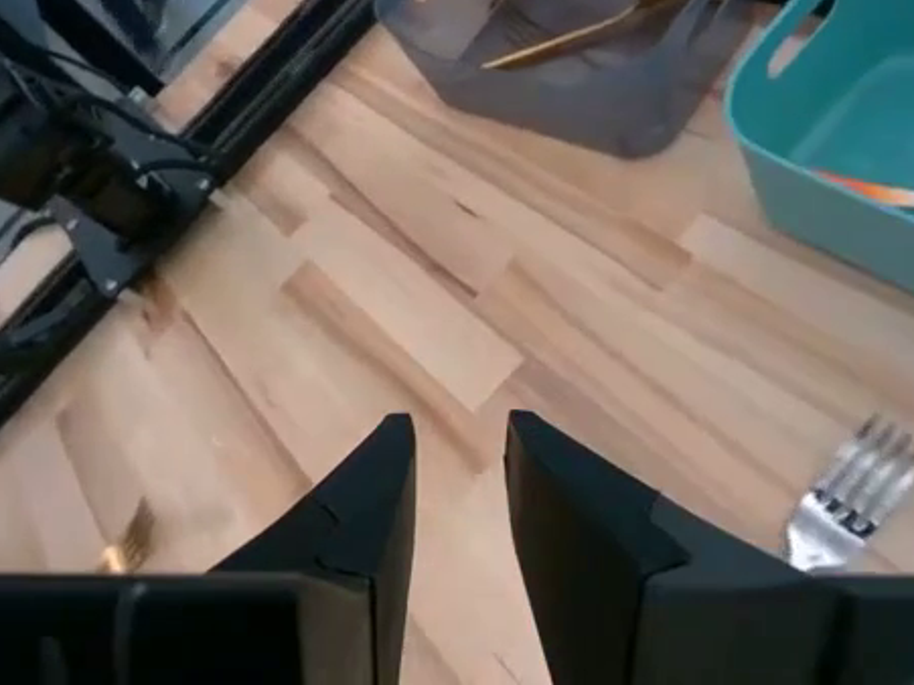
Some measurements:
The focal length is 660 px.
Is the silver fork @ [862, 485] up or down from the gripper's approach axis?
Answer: Go down.
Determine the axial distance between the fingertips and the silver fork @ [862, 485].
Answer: It's 0.128 m.
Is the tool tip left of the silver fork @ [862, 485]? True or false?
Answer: true
